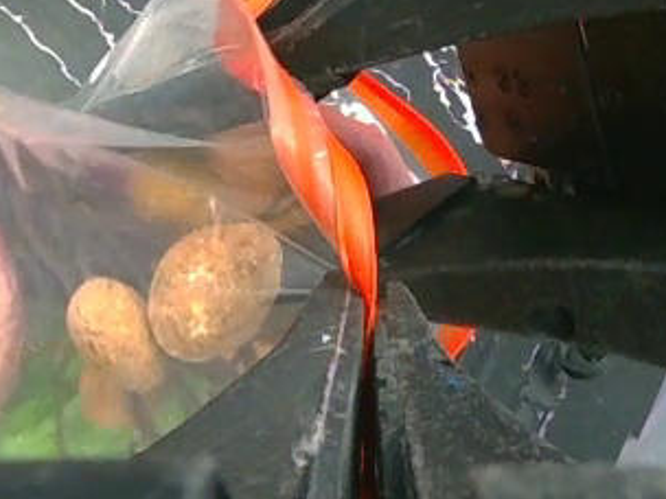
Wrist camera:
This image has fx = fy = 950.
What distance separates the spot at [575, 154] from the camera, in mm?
roughly 177 mm
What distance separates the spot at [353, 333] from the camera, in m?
roughly 0.115 m
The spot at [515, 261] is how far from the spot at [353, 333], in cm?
roughly 5.3 cm
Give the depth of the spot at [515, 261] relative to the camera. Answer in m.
roughly 0.160 m
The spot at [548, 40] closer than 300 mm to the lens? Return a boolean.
true
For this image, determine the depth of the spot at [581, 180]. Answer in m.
roughly 0.179 m
